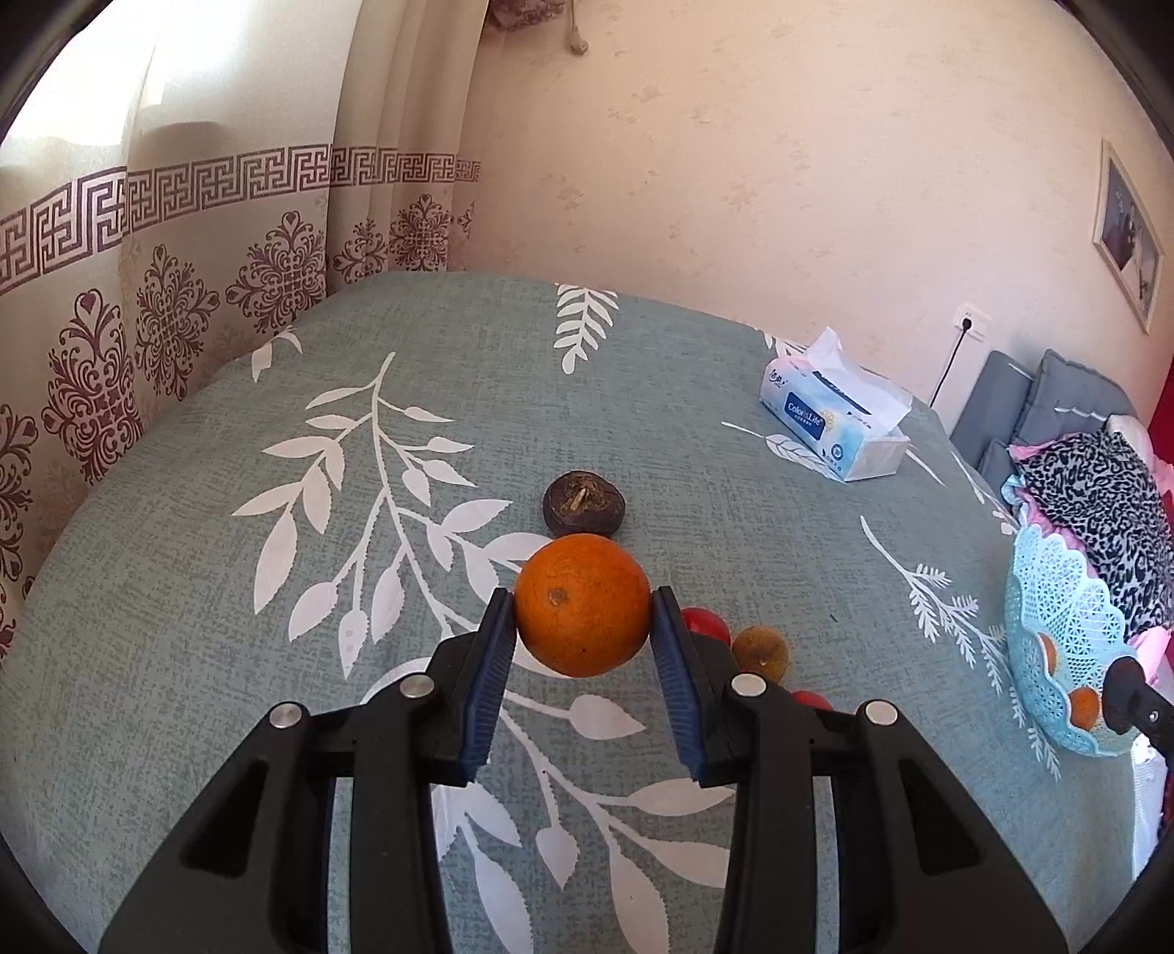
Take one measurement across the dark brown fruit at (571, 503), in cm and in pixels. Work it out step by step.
Real size ≈ 4.2 cm
Edges: (541, 503), (625, 503)
Size in pixels = 625 - 541 = 84 px
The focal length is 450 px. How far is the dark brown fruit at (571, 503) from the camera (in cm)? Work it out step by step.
Distance = focal length · real size / size in pixels = 450 · 4.2 / 84 = 22.5 cm
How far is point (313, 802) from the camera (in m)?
0.051
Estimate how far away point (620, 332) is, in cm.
41.4
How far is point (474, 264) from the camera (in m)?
0.987
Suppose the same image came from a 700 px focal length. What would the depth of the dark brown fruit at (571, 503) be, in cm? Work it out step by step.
Distance = focal length · real size / size in pixels = 700 · 4.2 / 84 = 35.0 cm
